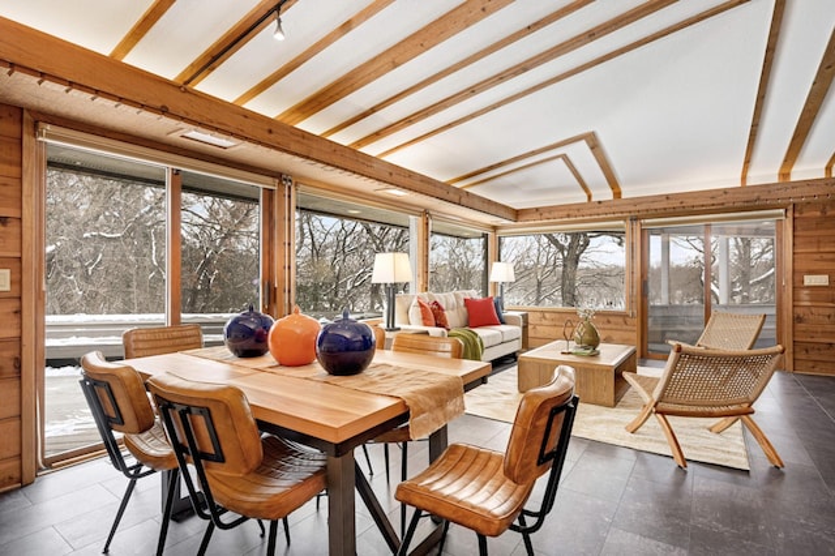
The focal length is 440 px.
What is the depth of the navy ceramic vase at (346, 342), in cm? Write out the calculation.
Edge pixels: (346, 309), (346, 376)
Actual size ≈ 27.5 cm
Size in the image = 376 - 309 = 67 px
Distance from the camera = focal length · actual size / size in the image = 440 · 27.5 / 67 = 180.6 cm
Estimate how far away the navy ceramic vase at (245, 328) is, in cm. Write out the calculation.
Edge pixels: (249, 305), (249, 358)
Actual size ≈ 26.8 cm
Size in the image = 358 - 305 = 53 px
Distance from the camera = focal length · actual size / size in the image = 440 · 26.8 / 53 = 222.5 cm
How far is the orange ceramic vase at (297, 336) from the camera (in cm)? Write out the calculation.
Edge pixels: (295, 306), (295, 367)
Actual size ≈ 28.1 cm
Size in the image = 367 - 306 = 61 px
Distance from the camera = focal length · actual size / size in the image = 440 · 28.1 / 61 = 202.7 cm
